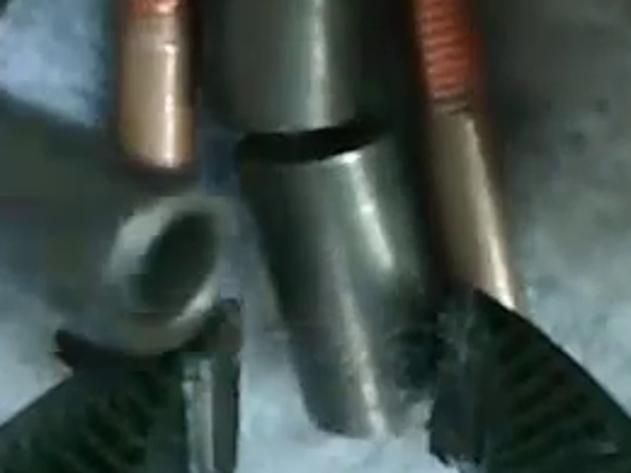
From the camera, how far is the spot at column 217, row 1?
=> around 109mm
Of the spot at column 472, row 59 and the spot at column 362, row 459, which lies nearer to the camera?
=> the spot at column 472, row 59
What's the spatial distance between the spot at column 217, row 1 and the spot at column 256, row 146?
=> around 17mm
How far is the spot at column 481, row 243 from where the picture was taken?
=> around 124mm
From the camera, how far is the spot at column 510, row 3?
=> around 117mm
